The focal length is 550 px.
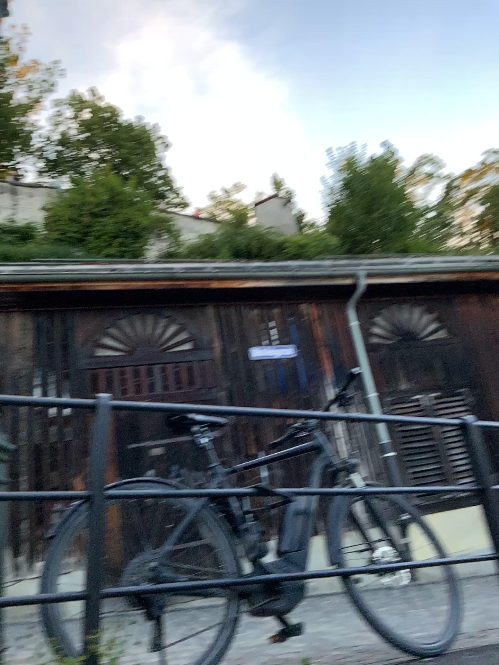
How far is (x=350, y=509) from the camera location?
232 cm

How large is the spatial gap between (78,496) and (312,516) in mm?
989

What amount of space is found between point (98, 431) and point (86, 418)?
2.5 inches

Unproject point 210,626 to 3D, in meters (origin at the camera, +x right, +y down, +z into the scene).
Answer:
(-0.13, 1.07, 1.97)

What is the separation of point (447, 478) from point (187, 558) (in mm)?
1339

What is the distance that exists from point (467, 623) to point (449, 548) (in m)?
0.31

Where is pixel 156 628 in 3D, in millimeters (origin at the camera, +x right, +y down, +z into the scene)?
(-299, 983, 1794)

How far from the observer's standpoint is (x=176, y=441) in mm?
2434

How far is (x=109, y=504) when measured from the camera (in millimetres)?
1953

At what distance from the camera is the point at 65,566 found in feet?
5.74

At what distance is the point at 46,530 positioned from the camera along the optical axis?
1765 millimetres

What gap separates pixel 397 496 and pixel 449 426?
2.01ft

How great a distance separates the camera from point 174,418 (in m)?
2.42

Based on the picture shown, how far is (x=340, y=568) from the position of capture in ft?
7.35

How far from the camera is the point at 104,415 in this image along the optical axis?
197cm

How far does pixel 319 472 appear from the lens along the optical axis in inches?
99.4

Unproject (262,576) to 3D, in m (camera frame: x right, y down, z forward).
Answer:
(0.05, 0.94, 2.08)
